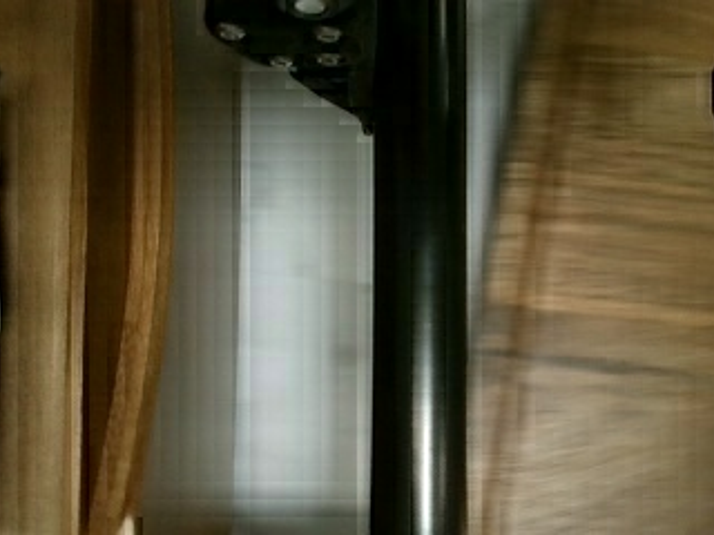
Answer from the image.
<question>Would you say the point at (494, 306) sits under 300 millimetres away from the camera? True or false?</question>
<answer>true</answer>
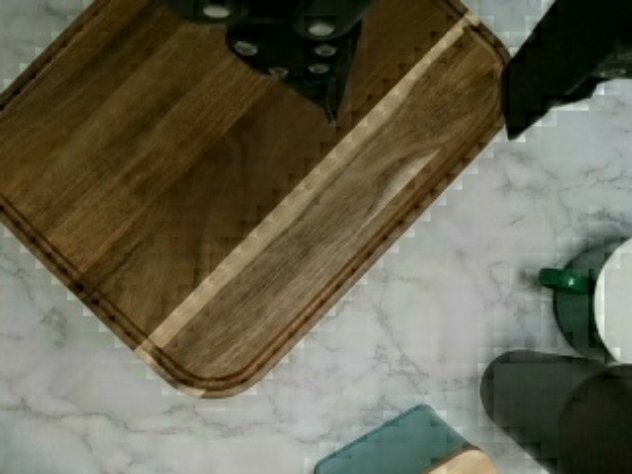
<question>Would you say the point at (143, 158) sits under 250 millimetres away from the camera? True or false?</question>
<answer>false</answer>
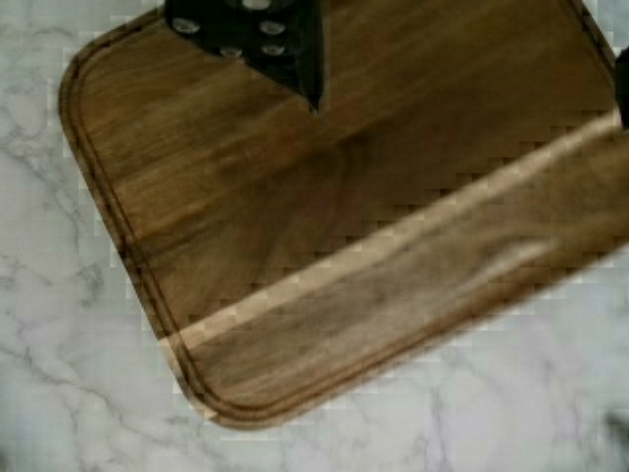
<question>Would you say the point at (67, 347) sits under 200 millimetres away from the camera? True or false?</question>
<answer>false</answer>
